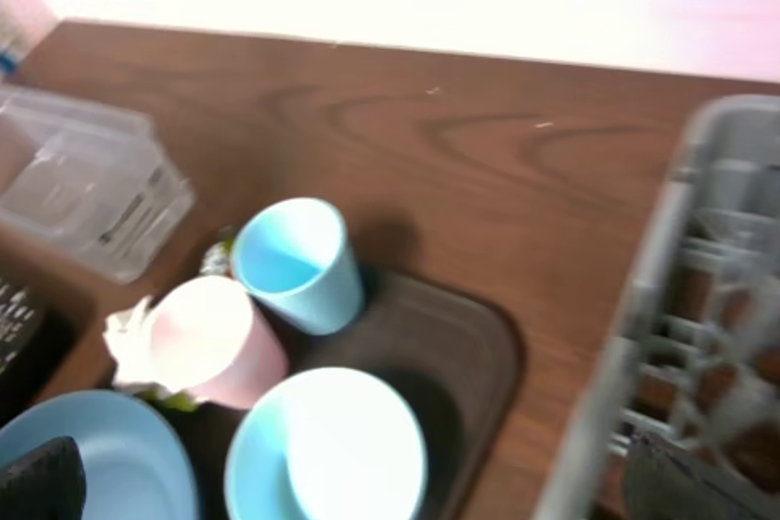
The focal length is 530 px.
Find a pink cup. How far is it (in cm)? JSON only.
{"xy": [216, 353], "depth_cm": 32.8}
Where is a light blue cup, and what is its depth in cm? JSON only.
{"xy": [293, 266], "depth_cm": 39.0}
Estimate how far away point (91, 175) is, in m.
0.60
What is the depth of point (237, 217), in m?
0.50
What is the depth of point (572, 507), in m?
0.24
